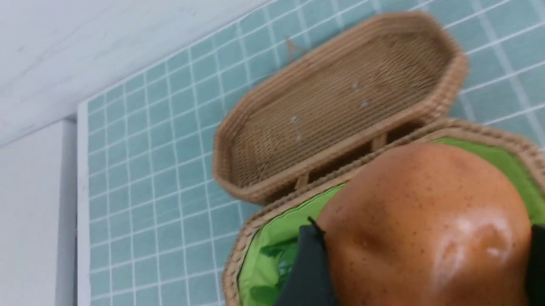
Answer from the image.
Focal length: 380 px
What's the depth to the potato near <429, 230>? roughly 8.9 cm
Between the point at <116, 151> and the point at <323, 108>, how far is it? roughly 37.4 cm
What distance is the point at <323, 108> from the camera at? roughly 43.4 cm
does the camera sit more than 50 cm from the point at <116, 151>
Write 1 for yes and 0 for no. 1
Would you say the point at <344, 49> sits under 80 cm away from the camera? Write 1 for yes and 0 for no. 1
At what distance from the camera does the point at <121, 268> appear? roughly 56.2 cm
